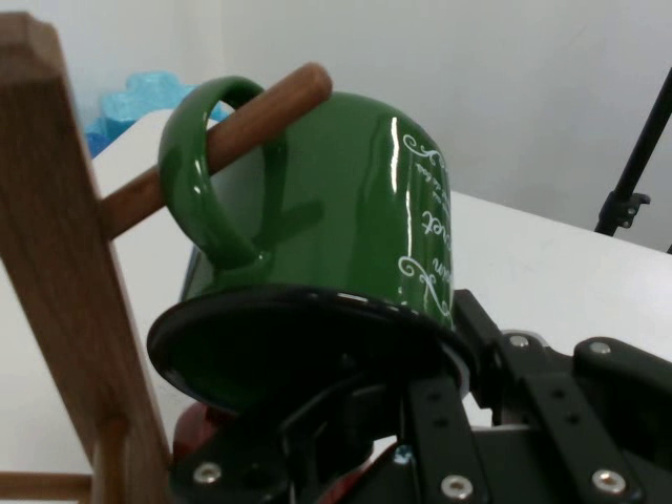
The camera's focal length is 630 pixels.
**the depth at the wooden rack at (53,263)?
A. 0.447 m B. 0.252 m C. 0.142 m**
C

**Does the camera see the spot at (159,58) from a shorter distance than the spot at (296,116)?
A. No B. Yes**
A

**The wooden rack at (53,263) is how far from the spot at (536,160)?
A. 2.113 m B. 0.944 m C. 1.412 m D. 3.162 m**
B

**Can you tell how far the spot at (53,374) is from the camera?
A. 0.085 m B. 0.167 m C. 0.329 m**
B

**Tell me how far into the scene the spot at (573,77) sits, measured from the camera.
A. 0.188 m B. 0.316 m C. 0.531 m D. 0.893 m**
D

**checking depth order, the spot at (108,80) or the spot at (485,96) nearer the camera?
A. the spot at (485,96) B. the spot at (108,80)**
B

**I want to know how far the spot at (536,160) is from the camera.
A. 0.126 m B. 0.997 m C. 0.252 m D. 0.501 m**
B

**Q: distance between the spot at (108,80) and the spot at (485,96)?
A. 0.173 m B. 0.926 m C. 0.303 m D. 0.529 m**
D

